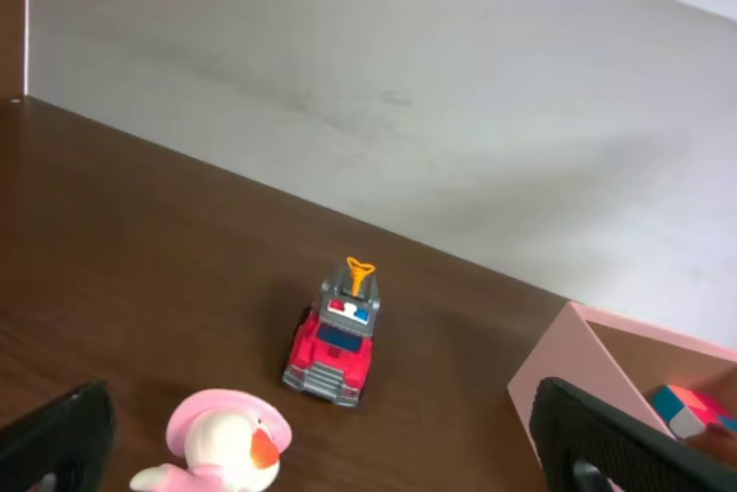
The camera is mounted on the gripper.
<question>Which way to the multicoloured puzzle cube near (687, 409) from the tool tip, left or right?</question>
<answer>Right</answer>
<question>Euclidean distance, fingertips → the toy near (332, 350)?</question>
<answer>22.0 cm</answer>
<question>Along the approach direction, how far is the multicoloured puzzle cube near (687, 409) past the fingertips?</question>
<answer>19.8 cm</answer>
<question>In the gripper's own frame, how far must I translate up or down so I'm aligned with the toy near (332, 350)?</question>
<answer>Down 13.0 cm</answer>
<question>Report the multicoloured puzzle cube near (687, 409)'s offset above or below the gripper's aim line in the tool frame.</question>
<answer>Down 20.9 cm</answer>
